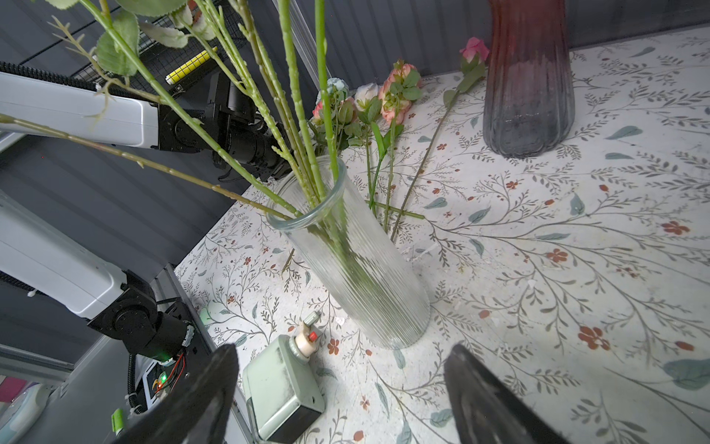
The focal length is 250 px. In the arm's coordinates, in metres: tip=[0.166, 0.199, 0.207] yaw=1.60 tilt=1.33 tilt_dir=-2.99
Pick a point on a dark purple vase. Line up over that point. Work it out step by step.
Dark purple vase: pixel (526, 77)
Spot straight below the gripper: (444, 442)
Error right in the image: about 0.199 m
Error up in the image: about 0.266 m
Image right, in the arm's axes = (cos(yaw), sin(yaw)) = (cos(1.60), sin(1.60)) = (-0.029, 1.000)
Image up, in the arm's axes = (-sin(yaw), cos(yaw)) = (-1.000, -0.029)
Move = error right * image right + error up * image up = 0.199 * (-0.029, 1.000) + 0.266 * (-1.000, -0.029) = (-0.272, 0.191) m
Goal = tip + move = (0.166, 0.199) + (-0.272, 0.191) = (-0.106, 0.390) m
Distance to move = sqrt((-0.272)^2 + 0.191^2) = 0.332 m
Already lined up (within 0.02 m)? 0.332 >= 0.02, so no
